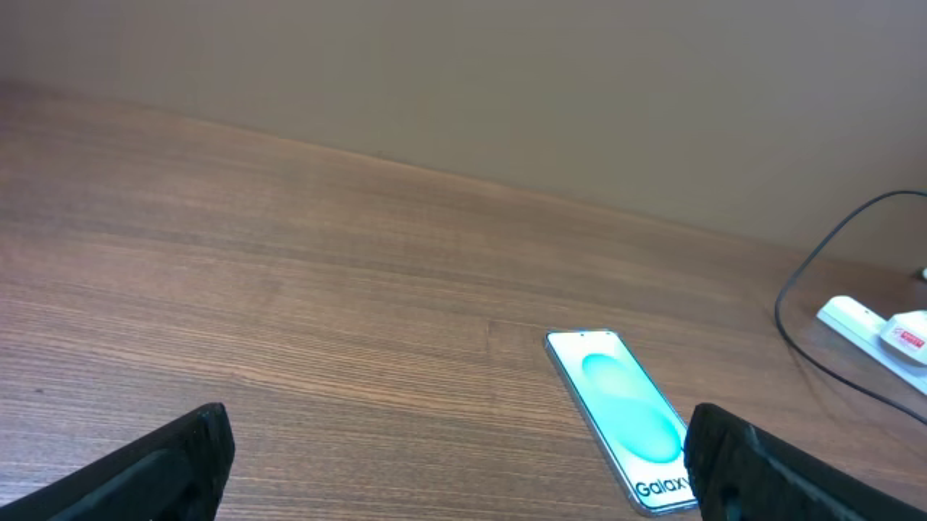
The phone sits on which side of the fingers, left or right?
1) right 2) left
1
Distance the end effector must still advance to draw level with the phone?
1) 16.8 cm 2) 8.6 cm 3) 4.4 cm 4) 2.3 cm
1
